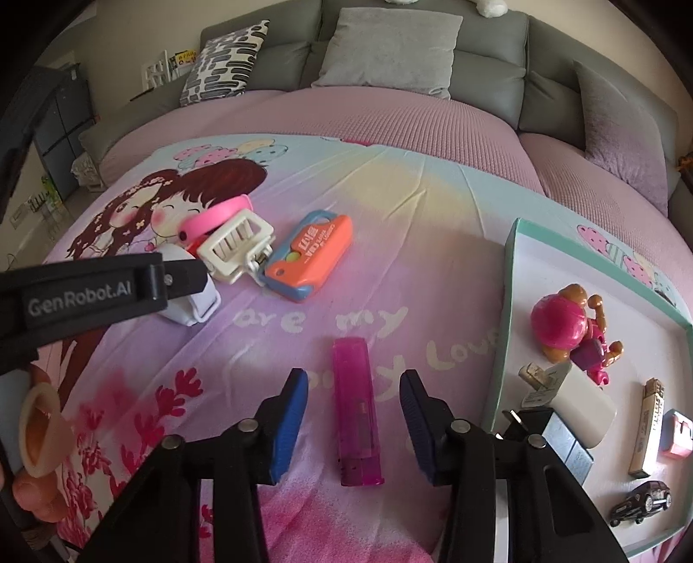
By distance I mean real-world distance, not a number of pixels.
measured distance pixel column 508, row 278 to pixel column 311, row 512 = 17.6 centimeters
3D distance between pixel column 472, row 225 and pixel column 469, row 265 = 4.9 centimeters
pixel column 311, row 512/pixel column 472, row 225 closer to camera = pixel column 311, row 512
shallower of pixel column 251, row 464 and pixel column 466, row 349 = pixel column 251, row 464
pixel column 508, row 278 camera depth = 15.0 centimeters
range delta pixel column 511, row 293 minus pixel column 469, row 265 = -5.1 centimeters
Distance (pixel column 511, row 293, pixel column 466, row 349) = 4.2 centimeters
